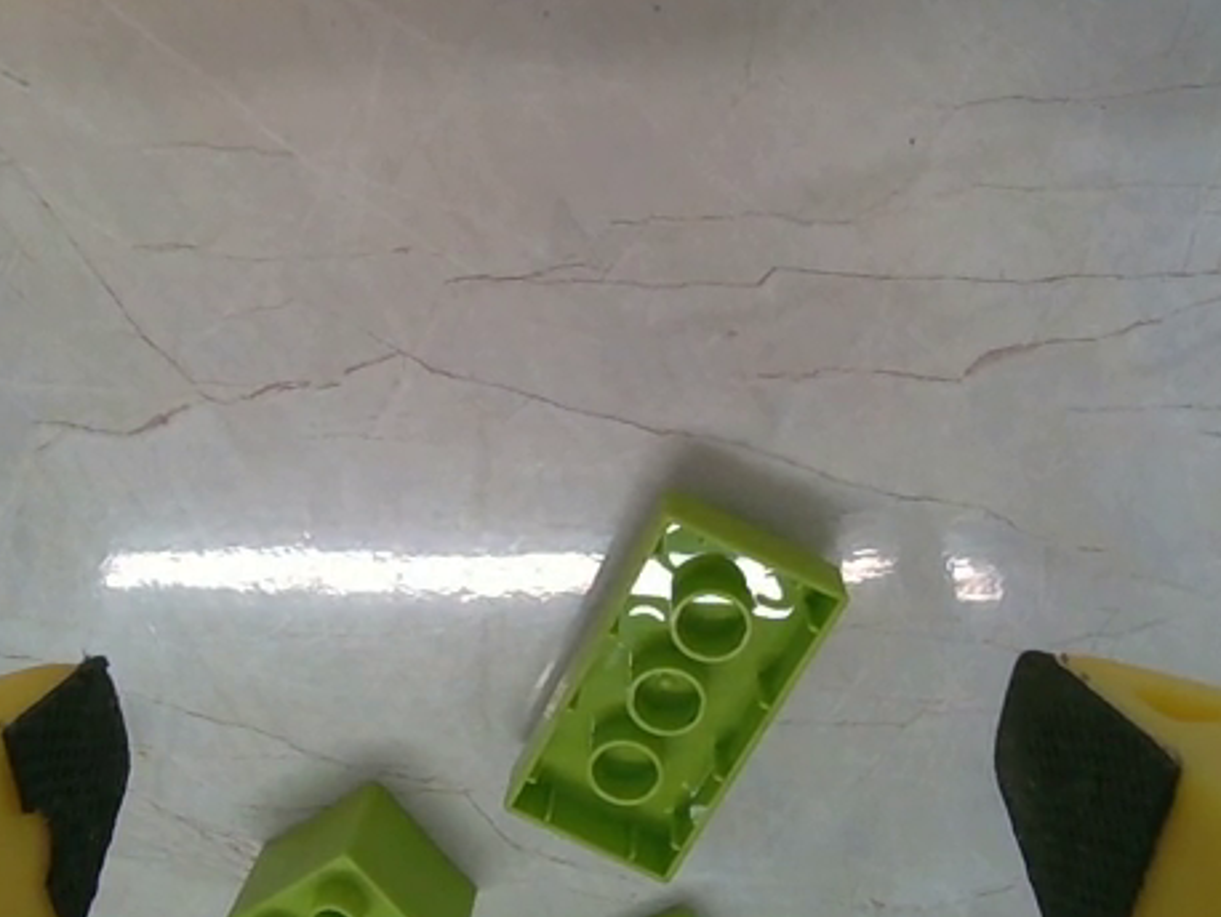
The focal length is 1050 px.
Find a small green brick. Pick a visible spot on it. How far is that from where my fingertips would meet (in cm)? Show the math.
Where the fingertips would meet: pixel (559, 715), depth ≈ 9.3 cm
Small green brick: pixel (350, 899), depth ≈ 18.0 cm
Forward = object depth − fingertip depth = 18.0 − 9.3 = 8.7 cm
Right of the fingertips ≈ -3.5 cm
Down from the fingertips ≈ 6.5 cm
Distance = √(forward² + right² + down²) = √(8.7² + (-3.5)² + 6.5²) = 11.4 cm
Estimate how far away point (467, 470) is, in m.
0.178
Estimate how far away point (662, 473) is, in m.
0.174
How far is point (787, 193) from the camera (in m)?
0.159
